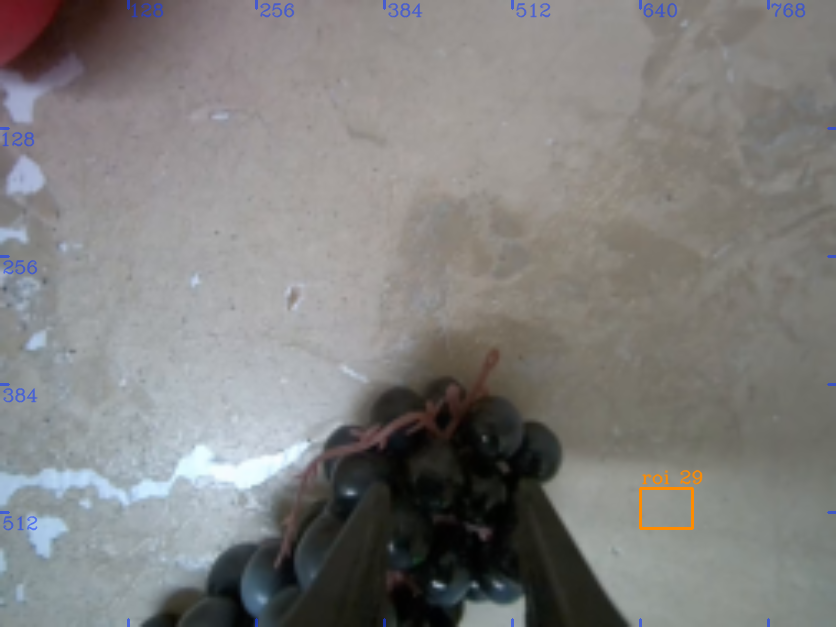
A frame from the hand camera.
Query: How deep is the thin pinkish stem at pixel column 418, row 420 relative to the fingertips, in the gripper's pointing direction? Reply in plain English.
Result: Roughly 2.2 centimeters.
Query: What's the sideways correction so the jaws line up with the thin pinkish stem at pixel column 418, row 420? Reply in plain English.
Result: Should be 0.8 centimeters left.
